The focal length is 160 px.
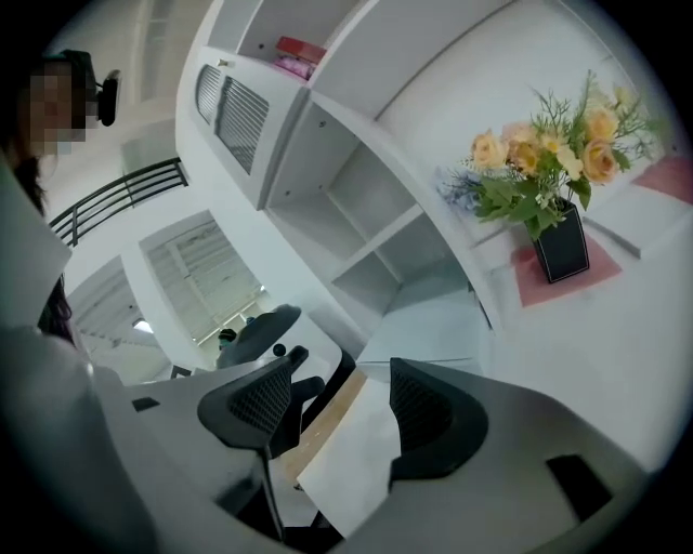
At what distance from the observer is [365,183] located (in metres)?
0.449

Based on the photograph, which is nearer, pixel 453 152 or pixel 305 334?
pixel 453 152

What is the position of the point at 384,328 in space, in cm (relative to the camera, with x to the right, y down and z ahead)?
(9.5, 12.0, 38.1)

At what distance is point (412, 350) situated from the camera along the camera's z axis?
10.03 inches

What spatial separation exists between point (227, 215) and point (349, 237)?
1.277 metres

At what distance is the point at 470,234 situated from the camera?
355 mm

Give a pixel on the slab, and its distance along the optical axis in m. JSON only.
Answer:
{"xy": [423, 331], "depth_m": 0.273}

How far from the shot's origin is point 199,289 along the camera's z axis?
8.828 feet

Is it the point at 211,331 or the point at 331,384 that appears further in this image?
the point at 211,331

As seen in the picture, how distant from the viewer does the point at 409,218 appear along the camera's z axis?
0.219 meters

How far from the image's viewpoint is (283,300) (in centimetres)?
130.6

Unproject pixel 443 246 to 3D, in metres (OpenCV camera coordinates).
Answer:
(0.279, -0.094, 0.421)

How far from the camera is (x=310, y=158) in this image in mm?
319

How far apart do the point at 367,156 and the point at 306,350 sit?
2.493 ft

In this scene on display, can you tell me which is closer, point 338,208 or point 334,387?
point 338,208

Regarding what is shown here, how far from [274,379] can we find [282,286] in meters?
1.196

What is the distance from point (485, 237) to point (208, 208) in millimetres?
2251

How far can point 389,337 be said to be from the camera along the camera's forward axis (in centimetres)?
33.5
